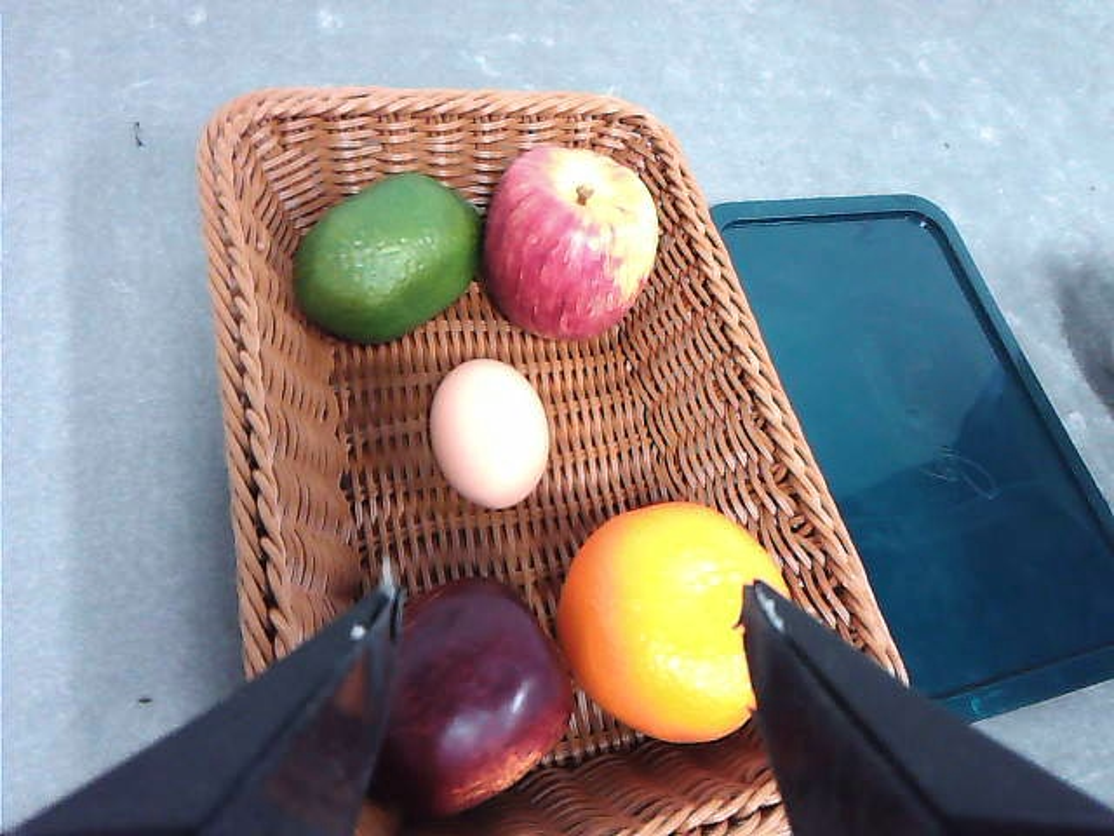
- Could a parallel gripper set to 0.07 meters close around the green avocado?
- Yep
- How wide is the egg where the fingers would close on it? Give it in m.
- 0.043 meters
- is the red-yellow apple @ (570, 239) over 0.03 meters wide
- Yep
- What is the longest measurement of the green avocado? Give it in m.
- 0.077 meters
- From this vantage point, how far off is the brown woven wicker basket? Give it in m.
- 0.339 meters
